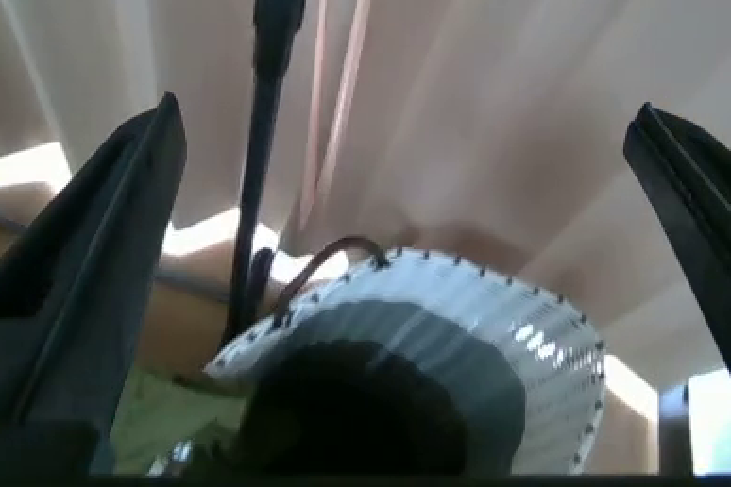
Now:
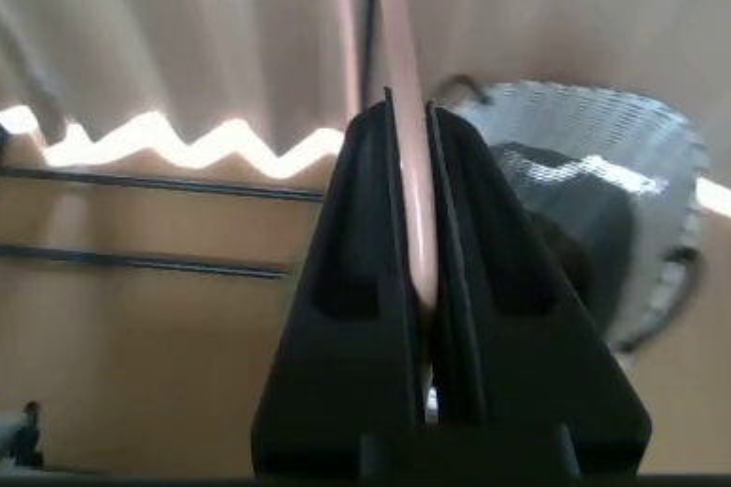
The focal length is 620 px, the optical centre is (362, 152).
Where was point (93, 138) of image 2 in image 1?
out of view
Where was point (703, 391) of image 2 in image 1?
out of view
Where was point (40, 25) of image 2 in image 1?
out of view
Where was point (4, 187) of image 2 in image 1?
out of view
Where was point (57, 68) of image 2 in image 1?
out of view
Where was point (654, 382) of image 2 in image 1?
out of view
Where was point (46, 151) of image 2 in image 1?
out of view
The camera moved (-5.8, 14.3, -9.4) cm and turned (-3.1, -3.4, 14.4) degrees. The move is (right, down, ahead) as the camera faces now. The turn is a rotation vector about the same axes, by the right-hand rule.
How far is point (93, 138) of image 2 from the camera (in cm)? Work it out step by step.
In image 1: out of view, so can't triangulate
Estimated depth ≈ 120.0 cm
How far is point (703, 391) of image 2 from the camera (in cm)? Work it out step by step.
In image 1: out of view, so can't triangulate
Estimated depth ≈ 107.4 cm
